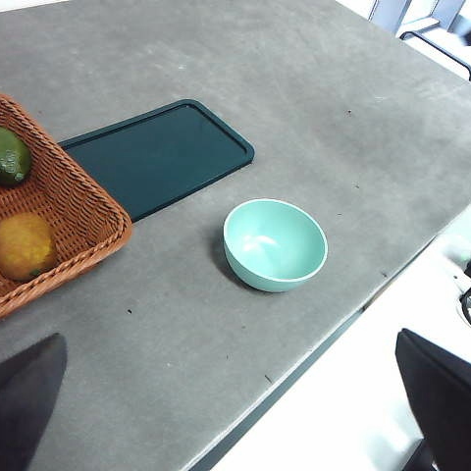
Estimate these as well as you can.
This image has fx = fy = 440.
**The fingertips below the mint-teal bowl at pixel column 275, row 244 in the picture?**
Yes.

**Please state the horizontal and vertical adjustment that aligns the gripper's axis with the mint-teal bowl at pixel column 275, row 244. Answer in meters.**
To line the gripper up with the mint-teal bowl at pixel column 275, row 244 in its own frame, it should move 0.051 m right and 0.130 m down.

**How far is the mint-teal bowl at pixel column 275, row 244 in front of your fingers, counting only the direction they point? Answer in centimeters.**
The along-axis distance from the fingertips to the mint-teal bowl at pixel column 275, row 244 works out to 40.2 cm.

